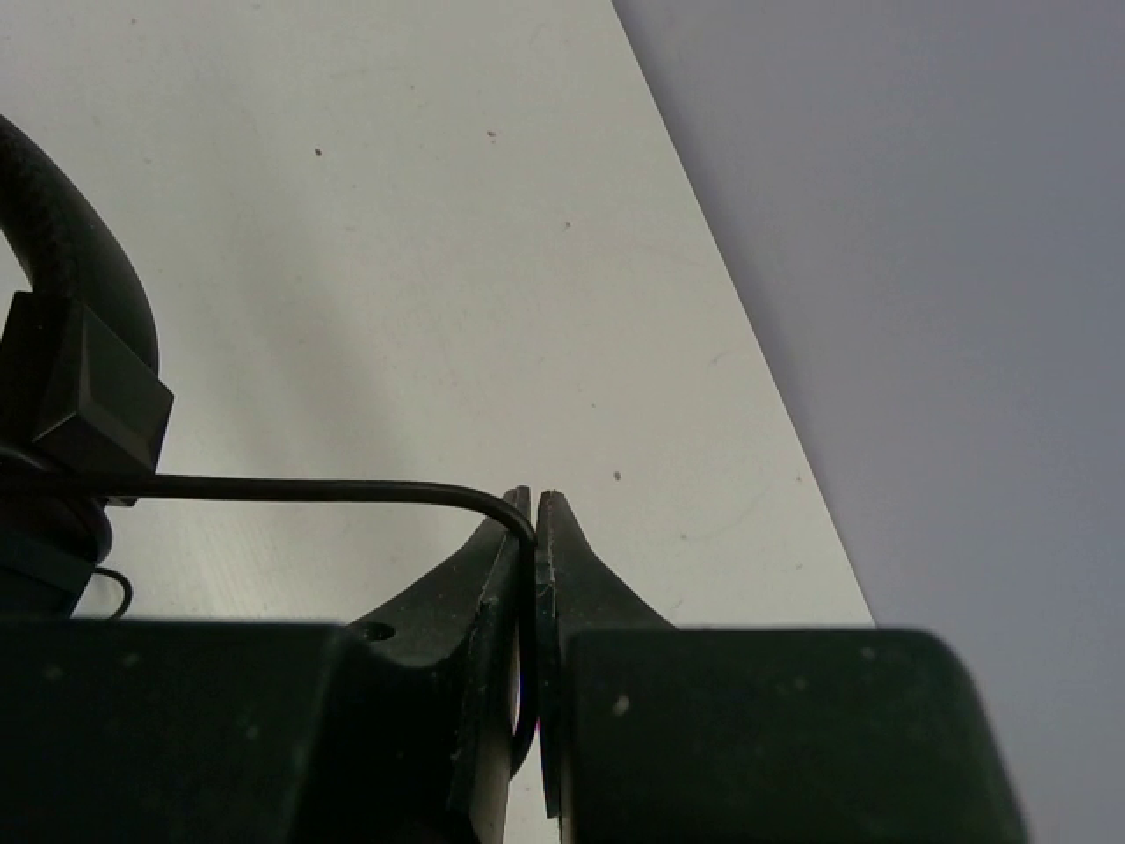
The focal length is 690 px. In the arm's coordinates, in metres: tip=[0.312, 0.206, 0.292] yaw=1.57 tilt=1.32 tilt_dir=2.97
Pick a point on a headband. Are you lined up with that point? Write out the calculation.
Headband: pixel (62, 247)
Spot straight below the gripper: (270, 625)
Error right in the image ≈ -0.093 m
Error up in the image ≈ 0.029 m
Image right, in the arm's axes = (cos(yaw), sin(yaw)) = (cos(1.57), sin(1.57)) = (0.001, 1.000)
Image up, in the arm's axes = (-sin(yaw), cos(yaw)) = (-1.000, 0.001)
Move = error right · image right + error up · image up = -0.093 · (0.001, 1.000) + 0.029 · (-1.000, 0.001) = (-0.029, -0.093) m
New position = tip + move = (0.312, 0.206) + (-0.029, -0.093) = (0.283, 0.113) m
Length of the move = √((-0.029)² + (-0.093)²) = 0.097 m
Lined up (within 0.02 m)? 0.097 ≥ 0.02, so no
